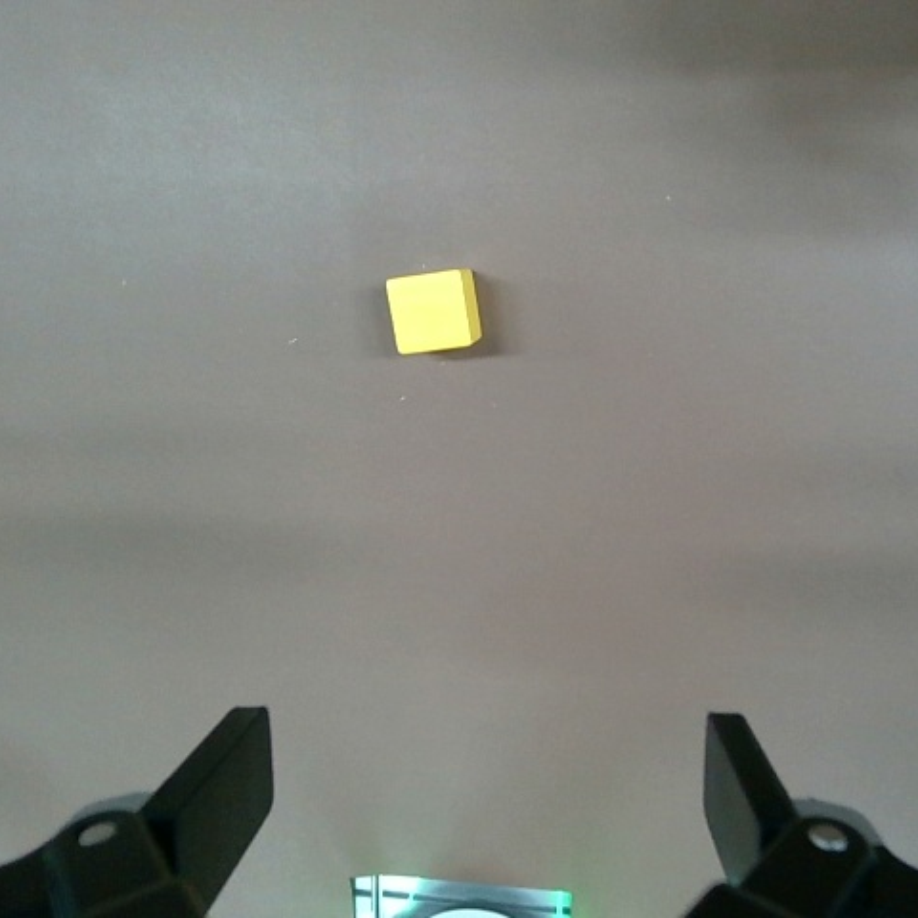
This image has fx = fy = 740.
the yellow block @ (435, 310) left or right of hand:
left
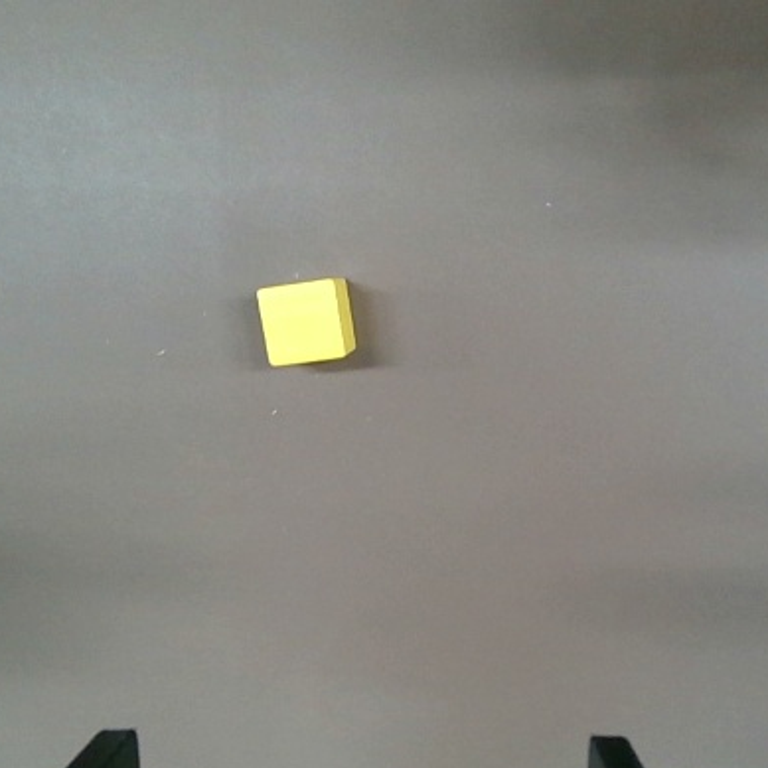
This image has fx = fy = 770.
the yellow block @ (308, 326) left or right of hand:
left
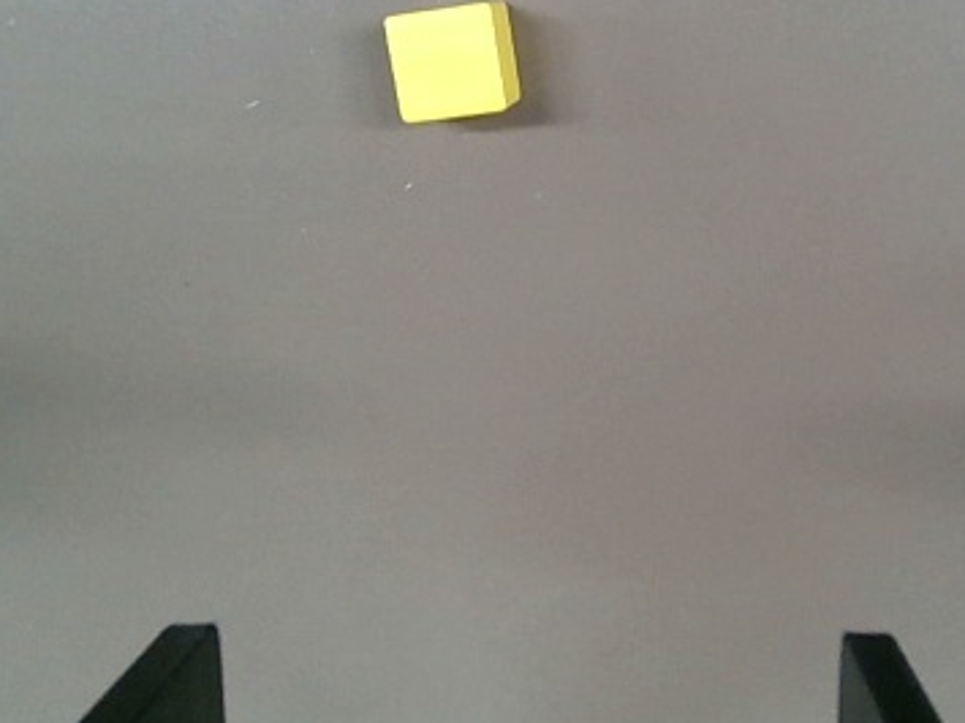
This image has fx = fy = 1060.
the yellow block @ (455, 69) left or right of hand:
left
